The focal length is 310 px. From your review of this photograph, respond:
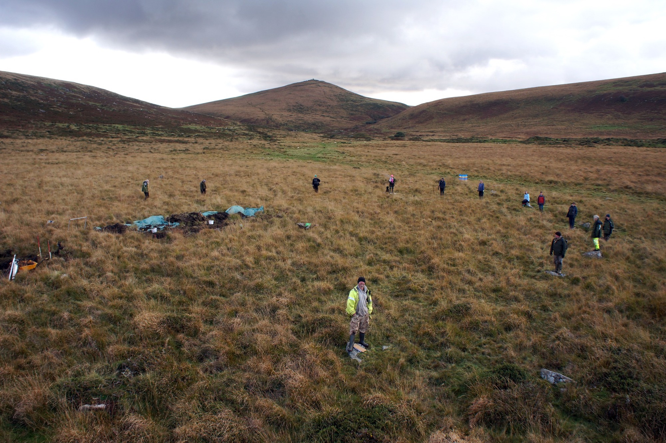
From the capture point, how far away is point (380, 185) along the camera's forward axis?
2603 cm

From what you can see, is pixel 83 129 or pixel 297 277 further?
pixel 83 129

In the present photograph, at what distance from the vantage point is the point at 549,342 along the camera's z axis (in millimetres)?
6902

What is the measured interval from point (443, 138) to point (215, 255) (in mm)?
73102

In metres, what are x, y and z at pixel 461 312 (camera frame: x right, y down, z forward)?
(3.35, 2.38, 8.16)

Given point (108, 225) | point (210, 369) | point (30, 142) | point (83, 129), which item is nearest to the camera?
point (210, 369)

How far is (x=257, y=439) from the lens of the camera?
15.0ft

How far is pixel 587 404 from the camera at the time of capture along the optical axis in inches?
202

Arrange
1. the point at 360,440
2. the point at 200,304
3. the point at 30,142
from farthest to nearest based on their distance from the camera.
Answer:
the point at 30,142 → the point at 200,304 → the point at 360,440

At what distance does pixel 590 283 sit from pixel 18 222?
22.5m

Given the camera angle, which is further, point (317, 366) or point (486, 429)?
point (317, 366)

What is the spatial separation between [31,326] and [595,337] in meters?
12.6

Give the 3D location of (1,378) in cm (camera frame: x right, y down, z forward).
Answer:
(-570, 270, 536)

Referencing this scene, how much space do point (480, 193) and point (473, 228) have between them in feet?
25.3

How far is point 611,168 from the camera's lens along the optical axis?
3114 cm

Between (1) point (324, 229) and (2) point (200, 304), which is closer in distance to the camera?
(2) point (200, 304)

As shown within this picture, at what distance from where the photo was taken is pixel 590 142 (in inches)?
2092

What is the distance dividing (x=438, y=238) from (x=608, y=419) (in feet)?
30.9

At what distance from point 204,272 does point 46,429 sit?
18.5 feet

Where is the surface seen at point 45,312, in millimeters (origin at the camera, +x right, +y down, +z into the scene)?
(-6990, 2207, 7578)

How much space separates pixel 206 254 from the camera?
37.6 ft

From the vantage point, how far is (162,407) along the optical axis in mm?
5129

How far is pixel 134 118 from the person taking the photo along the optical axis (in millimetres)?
76438
